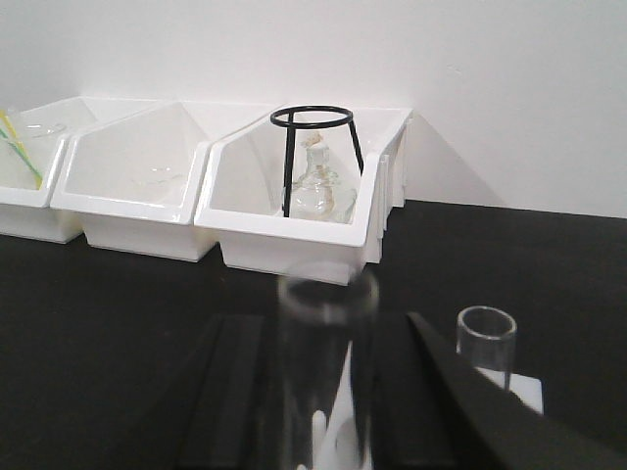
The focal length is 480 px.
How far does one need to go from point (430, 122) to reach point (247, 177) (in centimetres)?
22.2

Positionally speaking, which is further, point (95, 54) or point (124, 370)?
point (95, 54)

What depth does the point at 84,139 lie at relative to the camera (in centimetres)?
49.4

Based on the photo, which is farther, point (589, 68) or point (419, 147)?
point (419, 147)

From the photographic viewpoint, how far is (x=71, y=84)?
0.70 m

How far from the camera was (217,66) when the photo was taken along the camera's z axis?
24.14 inches

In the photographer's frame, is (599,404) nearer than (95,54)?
Yes

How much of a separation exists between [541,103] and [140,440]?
0.54 m

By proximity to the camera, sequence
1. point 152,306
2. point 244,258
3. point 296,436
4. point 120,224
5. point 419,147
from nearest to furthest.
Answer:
point 296,436, point 152,306, point 244,258, point 120,224, point 419,147

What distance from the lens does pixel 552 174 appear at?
53.8 centimetres

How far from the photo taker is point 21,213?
1.686 ft

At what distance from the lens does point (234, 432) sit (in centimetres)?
7.2

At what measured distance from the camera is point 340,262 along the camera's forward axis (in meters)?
0.42

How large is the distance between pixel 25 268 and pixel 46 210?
0.203 ft

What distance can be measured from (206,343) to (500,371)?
88 millimetres

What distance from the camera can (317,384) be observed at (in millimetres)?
108

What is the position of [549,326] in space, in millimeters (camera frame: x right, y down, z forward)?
(177, 80, 369)

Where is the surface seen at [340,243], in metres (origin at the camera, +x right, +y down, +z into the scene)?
(0.021, 0.018, 0.383)

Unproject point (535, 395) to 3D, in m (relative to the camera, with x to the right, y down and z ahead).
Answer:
(0.140, 0.110, 0.309)

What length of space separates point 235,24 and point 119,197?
0.806 ft

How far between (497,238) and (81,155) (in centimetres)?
42.8

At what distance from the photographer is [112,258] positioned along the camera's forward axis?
485mm

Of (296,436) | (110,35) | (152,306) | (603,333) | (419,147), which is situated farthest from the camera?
(110,35)
